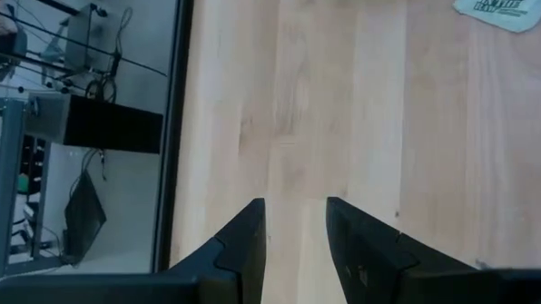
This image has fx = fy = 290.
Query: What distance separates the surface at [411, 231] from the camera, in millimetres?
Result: 248 millimetres
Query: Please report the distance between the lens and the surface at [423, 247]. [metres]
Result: 0.068 metres
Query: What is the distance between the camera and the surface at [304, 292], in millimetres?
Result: 295 millimetres
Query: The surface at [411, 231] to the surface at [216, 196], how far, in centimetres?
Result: 23.1 centimetres
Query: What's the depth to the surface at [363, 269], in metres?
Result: 0.075 metres
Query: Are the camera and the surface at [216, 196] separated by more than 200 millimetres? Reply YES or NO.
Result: YES
